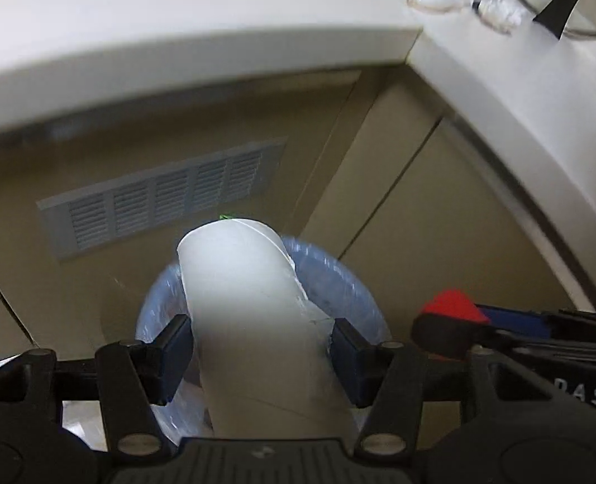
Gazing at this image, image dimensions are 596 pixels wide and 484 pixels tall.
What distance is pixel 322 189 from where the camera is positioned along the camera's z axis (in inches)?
20.59

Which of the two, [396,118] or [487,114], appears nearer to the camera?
[487,114]

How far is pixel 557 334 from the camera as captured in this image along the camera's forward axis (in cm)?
19.0

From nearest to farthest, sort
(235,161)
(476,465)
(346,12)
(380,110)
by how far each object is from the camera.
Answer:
(476,465) < (346,12) < (235,161) < (380,110)

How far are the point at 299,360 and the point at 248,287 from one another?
1.40 inches

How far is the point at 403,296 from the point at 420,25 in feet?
0.968

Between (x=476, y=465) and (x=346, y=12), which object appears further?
(x=346, y=12)

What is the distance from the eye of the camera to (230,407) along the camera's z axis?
13.0 cm

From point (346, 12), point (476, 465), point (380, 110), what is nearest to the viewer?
point (476, 465)

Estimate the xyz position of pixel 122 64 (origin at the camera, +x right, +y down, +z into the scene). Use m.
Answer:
(-0.091, -0.094, 0.192)

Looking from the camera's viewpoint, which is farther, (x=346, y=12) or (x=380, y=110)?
(x=380, y=110)

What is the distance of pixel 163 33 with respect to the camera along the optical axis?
0.196 meters

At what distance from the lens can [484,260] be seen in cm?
36.4

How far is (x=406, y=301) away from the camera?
47.1cm

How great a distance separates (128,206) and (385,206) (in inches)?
10.63

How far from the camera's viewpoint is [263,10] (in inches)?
9.48

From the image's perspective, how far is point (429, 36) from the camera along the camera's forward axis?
30.7cm

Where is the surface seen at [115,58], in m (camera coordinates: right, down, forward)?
(-0.094, -0.095, 0.187)

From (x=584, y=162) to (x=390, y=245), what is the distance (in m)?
0.238

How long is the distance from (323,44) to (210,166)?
0.144 m

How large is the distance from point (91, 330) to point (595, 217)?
0.549m

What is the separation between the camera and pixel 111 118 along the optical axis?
242 millimetres

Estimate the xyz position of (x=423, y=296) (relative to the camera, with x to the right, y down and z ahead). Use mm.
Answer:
(140, 61, 446)
